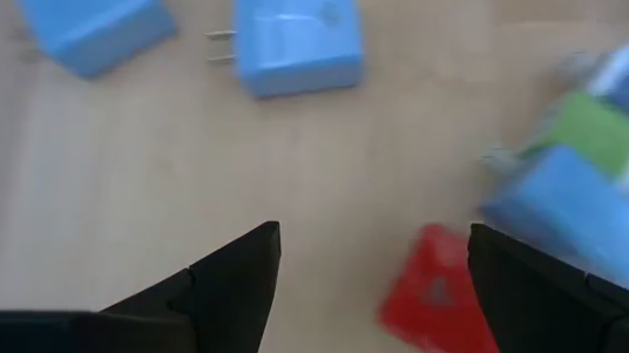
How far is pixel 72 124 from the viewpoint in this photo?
19.7 cm

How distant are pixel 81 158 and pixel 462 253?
0.19 m

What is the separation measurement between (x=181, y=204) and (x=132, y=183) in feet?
0.09

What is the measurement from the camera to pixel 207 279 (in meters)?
0.07

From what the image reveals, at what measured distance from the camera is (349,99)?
18.6 centimetres

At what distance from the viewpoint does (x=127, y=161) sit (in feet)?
0.62

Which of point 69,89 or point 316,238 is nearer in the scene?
point 316,238

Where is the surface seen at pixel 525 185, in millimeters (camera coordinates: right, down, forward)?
(75, 3, 131)

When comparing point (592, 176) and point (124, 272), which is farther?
point (124, 272)

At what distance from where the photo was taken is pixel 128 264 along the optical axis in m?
0.18

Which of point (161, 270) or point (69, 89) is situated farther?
point (69, 89)

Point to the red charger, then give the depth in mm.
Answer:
(434, 303), 154 mm

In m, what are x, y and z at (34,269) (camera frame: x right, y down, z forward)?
(-0.130, 0.043, 0.184)

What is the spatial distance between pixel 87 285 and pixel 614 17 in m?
0.29

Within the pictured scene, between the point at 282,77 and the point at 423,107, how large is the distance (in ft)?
0.23

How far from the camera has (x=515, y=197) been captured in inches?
5.21

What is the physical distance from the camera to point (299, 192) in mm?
179

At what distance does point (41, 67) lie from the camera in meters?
0.21
